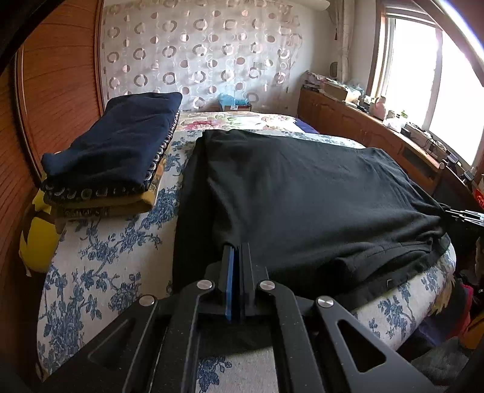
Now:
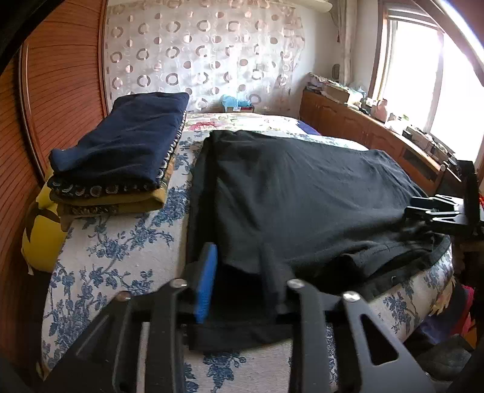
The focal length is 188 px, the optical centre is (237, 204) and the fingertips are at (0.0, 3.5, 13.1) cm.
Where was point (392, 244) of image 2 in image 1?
[388, 245]
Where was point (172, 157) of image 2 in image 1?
[163, 158]
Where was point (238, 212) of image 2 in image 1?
[229, 214]
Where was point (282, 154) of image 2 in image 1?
[275, 153]
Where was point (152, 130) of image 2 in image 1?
[141, 132]
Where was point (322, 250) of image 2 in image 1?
[315, 253]
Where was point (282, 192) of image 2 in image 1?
[274, 193]
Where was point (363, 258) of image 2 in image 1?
[356, 262]
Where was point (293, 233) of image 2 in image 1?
[285, 235]
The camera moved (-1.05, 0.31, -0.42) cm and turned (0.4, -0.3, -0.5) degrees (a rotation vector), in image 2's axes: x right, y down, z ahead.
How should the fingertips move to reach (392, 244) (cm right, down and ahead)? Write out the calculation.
In image 1: (388, 245)
Lens distortion: too large to triangulate
Depth ≈ 16.9 cm
Right of the camera ≈ 19.2 cm
Down from the camera ≈ 5.0 cm
Offset = (right, down, depth) − fingertips = (19.2, 5.0, 16.9) − (0.0, 3.5, 13.1) = (19.2, 1.5, 3.8) cm
Between the fingers? no
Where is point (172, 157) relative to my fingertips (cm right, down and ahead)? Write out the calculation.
In image 1: (163, 158)
Lens distortion: small
With the camera's turn undone = (163, 158) rotated by (-0.4, 0.3, 0.5) degrees = (165, 159)
Parallax in x = 165 − 172 = -7 px, too small to triangulate
Depth ≈ 24.2 cm
Right of the camera ≈ -8.9 cm
Down from the camera ≈ -6.5 cm
Offset = (right, down, depth) − fingertips = (-8.9, -6.5, 24.2) − (0.0, 3.5, 13.1) = (-8.9, -10.0, 11.1) cm
Between the fingers? no
